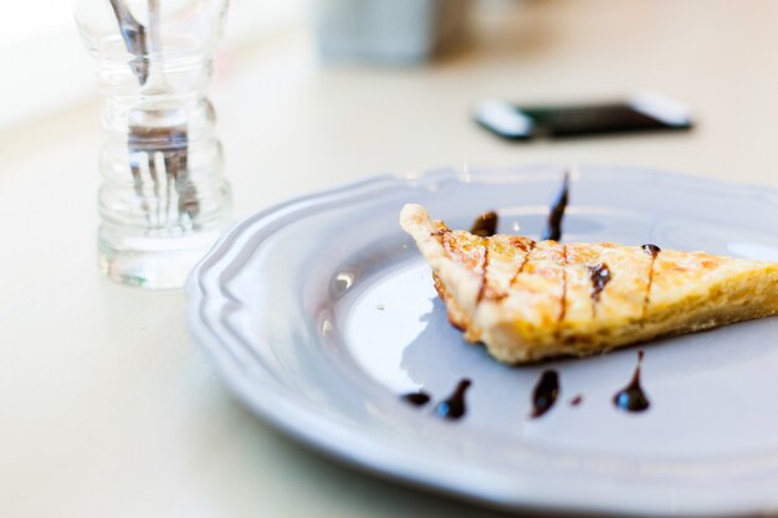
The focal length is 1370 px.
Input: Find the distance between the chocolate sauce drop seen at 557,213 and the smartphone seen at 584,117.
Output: 19.6 centimetres
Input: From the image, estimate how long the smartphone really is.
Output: 11.5 centimetres
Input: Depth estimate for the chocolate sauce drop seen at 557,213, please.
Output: 56.6 centimetres
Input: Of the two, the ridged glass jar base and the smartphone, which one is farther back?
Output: the smartphone
